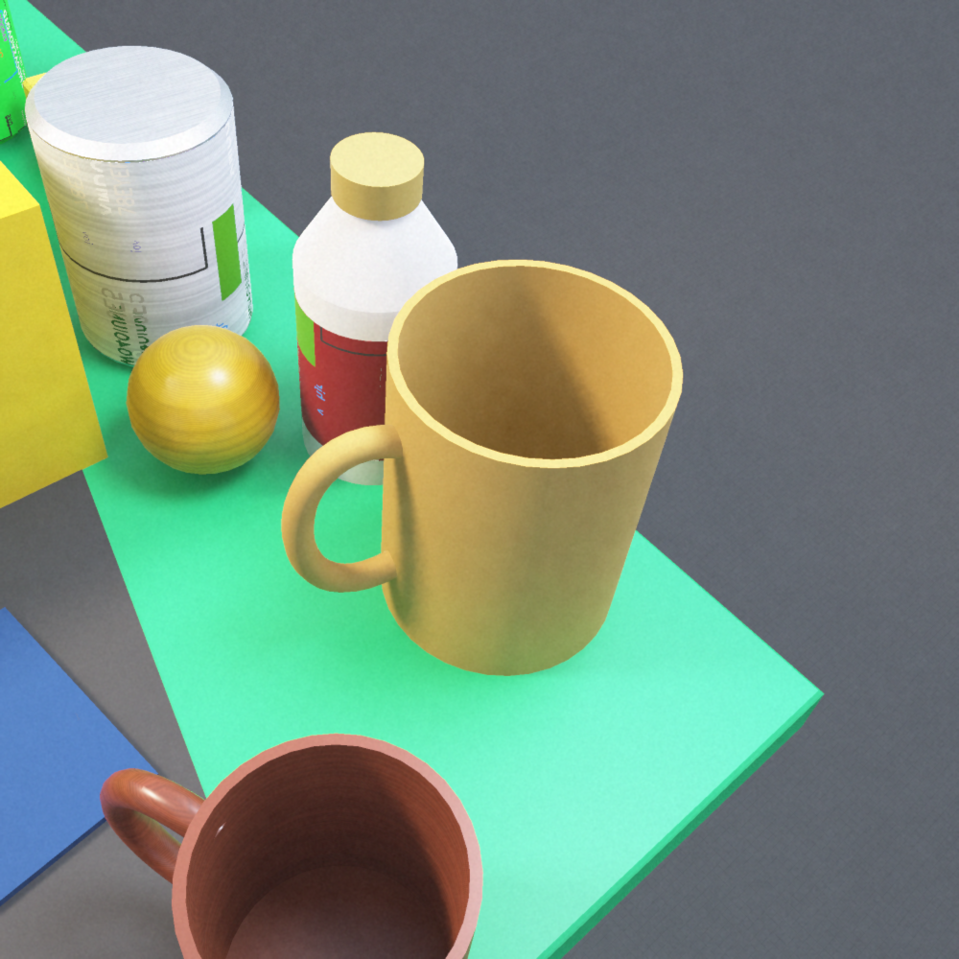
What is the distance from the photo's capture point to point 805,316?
1.60 m

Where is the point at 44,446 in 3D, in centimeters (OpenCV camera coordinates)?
(-16.2, -1.2, 39.9)

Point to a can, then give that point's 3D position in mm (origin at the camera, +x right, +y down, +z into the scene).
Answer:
(143, 194), at (-121, -103, 386)

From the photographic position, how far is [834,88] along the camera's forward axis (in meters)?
2.04

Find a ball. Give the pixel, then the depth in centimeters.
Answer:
[202,399], 38.3 centimeters

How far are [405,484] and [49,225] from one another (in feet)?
0.94

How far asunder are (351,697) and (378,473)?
95mm

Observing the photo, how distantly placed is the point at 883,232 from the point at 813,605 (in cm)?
78.5

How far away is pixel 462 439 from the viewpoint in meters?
0.29

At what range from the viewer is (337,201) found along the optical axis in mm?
348

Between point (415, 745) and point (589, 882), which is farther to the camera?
point (415, 745)

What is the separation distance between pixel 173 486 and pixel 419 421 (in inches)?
6.23

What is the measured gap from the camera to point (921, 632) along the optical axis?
1253 millimetres

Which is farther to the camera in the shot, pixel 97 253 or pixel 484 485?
pixel 97 253

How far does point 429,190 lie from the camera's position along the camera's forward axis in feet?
5.64

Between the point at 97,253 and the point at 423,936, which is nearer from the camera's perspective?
the point at 423,936

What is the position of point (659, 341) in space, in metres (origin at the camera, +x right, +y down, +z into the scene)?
(0.056, -0.043, 0.332)

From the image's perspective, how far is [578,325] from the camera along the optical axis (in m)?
0.36

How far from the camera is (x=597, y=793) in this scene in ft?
1.16
